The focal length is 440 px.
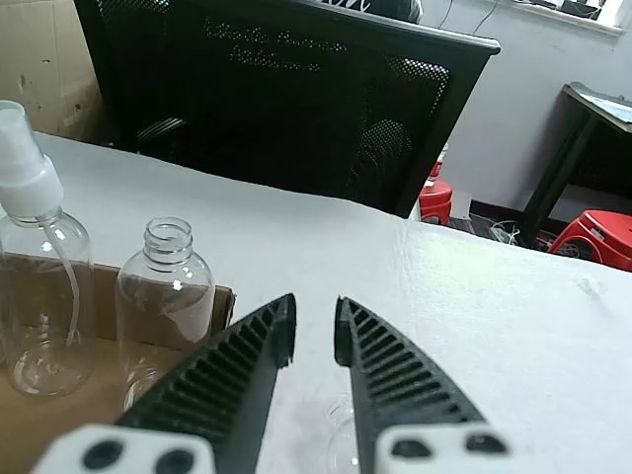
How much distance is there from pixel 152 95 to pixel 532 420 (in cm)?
60.4

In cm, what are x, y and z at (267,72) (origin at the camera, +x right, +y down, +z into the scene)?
(-7.4, -21.4, 57.9)

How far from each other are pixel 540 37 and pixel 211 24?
1.824 m

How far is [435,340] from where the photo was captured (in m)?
0.342

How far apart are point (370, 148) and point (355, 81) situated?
0.098 metres

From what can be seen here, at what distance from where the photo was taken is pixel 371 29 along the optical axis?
19.87 inches

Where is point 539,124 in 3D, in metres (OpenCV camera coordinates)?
(1.007, -0.527, 2.088)

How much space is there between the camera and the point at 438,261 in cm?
43.2

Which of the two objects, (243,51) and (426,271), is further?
(243,51)

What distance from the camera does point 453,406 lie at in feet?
0.282

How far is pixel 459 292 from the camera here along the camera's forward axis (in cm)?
40.1

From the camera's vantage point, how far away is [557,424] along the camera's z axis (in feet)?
1.000

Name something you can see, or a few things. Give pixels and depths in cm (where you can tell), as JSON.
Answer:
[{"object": "capped bottle", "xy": [30, 286]}, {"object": "box", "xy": [94, 297]}, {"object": "dark chair", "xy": [297, 99], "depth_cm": 59.6}, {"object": "uncapped bottle", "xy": [166, 290]}]

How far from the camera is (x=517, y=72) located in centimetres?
199.4

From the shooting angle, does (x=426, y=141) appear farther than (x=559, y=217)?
No

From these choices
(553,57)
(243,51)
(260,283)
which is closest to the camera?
(260,283)

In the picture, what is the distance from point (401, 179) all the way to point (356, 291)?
1.062 feet

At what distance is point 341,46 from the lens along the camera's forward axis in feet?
1.730
